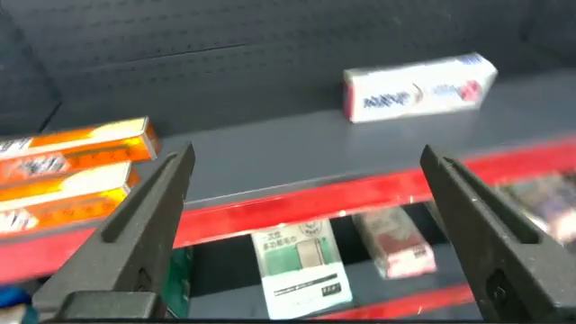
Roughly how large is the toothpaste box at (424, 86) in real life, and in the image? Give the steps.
Real size ≈ 19.6 cm
Opposite edges: (345, 97), (494, 78)
Size in pixels = √((494 - 345)² + (97 - 78)²) = 150 px
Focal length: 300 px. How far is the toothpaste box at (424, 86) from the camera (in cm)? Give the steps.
Depth = focal length · real size / size in pixels = 300 · 19.6 / 150 = 39.2 cm
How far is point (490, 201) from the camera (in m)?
0.094
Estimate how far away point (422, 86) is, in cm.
38.5
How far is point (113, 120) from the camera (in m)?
0.476
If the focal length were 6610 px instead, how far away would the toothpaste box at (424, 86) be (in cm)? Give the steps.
Depth = focal length · real size / size in pixels = 6610 · 19.6 / 150 = 863.7 cm
